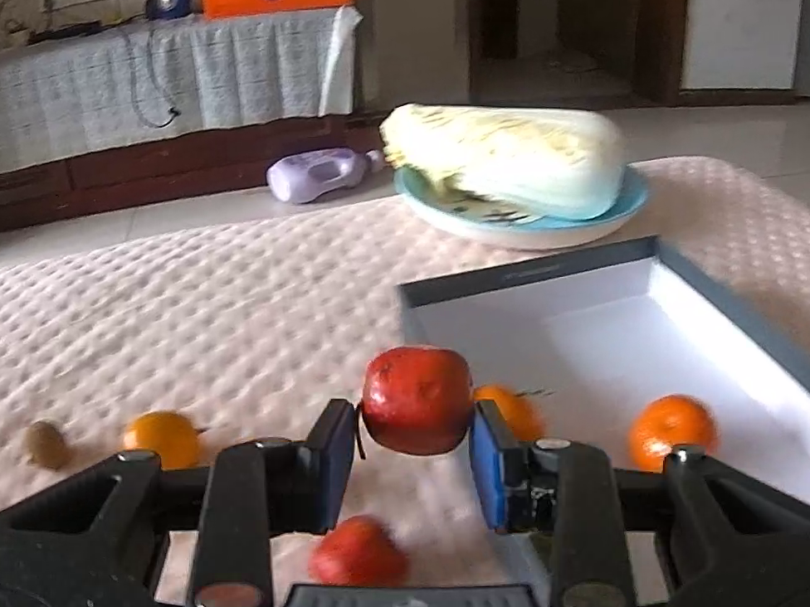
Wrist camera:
If something were placed exactly halfway between the red fruit at [416, 407] and the orange at [670, 422], would it appear to the left of the red fruit at [416, 407]?

No

If the image were wrongly displayed as its mirror image, which way would one look from the red fruit at [416, 407] to find the orange at [670, 422], left or right?

Left

Of the red fruit at [416, 407] and the orange at [670, 422], is the orange at [670, 422] the one that isn't nearer the camera?

Yes

